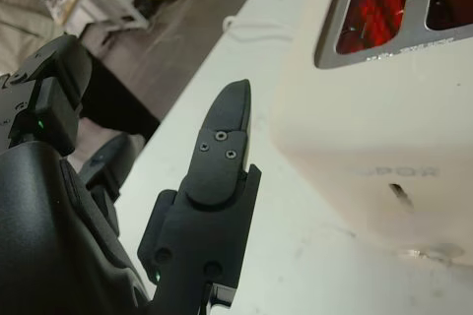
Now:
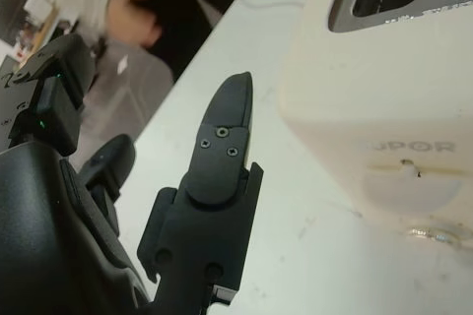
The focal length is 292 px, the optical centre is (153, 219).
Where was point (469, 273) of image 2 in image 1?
[462, 288]
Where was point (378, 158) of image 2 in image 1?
[368, 183]
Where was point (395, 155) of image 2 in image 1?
[383, 179]
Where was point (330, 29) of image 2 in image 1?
[316, 65]
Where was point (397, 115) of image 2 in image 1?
[383, 144]
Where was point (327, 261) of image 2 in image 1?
[325, 280]
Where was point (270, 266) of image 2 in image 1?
[269, 286]
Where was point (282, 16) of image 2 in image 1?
[268, 48]
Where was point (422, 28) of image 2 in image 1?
[401, 64]
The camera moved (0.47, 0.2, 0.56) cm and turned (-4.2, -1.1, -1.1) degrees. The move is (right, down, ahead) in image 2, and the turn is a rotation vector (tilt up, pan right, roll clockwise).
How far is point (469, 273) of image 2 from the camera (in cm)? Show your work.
In image 1: (462, 288)
Lens distortion: too large to triangulate
Depth by eye ≈ 19.6 cm
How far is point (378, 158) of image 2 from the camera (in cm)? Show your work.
In image 1: (368, 183)
Lens distortion: small
With the camera's turn undone = (368, 183) rotated by (4.2, 1.1, 1.1) degrees = (380, 165)
Shift in y = 165 − 158 = 7 px, too small to triangulate
Depth by eye ≈ 13.6 cm
